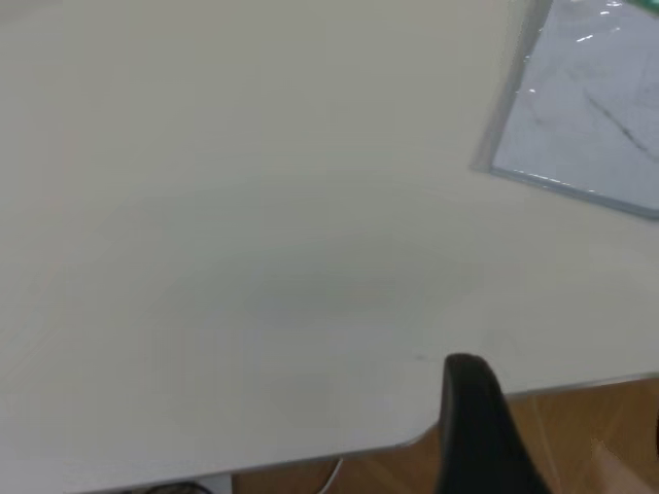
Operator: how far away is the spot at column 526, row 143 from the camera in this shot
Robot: 52.6 cm.
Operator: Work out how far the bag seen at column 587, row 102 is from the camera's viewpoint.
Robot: 54.0 cm.
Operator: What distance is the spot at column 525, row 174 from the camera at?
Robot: 51.4 cm.
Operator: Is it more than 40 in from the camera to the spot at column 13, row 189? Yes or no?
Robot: No.
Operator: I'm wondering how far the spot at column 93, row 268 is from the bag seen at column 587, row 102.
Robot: 42.6 cm.
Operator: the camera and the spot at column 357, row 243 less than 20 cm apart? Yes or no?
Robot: No.
